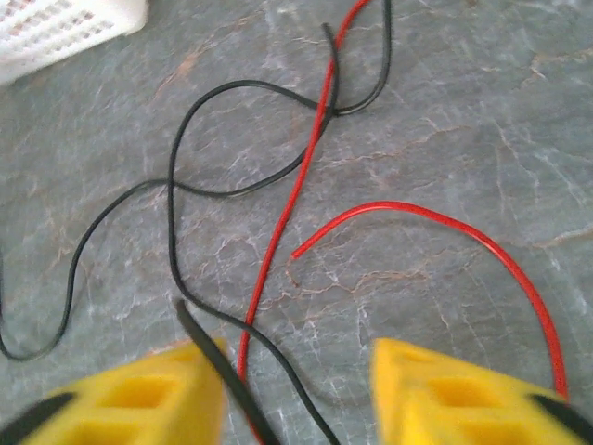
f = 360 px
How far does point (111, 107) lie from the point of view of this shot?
It's roughly 10.0 inches from the lens.
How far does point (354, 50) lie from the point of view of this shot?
It's roughly 7.1 inches from the lens.
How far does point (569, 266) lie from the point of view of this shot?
It's roughly 4.9 inches from the lens.
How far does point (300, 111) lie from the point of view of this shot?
It's roughly 7.3 inches from the lens.
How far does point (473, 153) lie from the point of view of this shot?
It's roughly 5.8 inches from the lens.
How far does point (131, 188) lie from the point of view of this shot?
It's roughly 9.0 inches from the lens.
